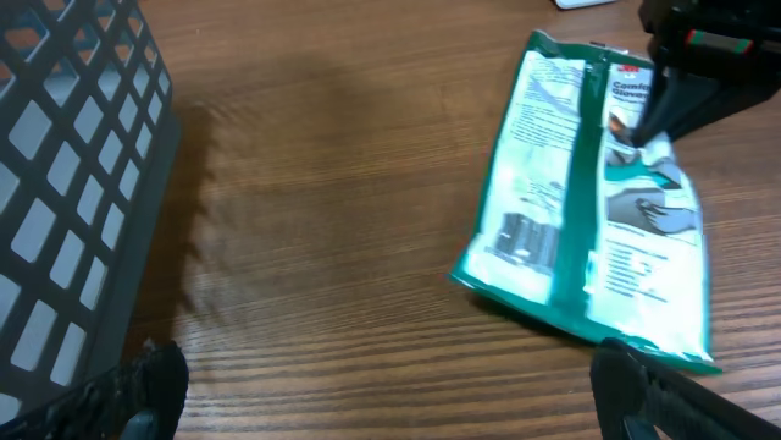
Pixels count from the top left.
<question>How far ahead of the fingertips, along the approach axis, is the large green packet at (583, 254)?
a. 83 mm
b. 55 mm
c. 127 mm
d. 36 mm</question>
<answer>c</answer>
<question>Left or right of the gripper: the large green packet at (583, 254)?
a. right
b. left</question>
<answer>a</answer>
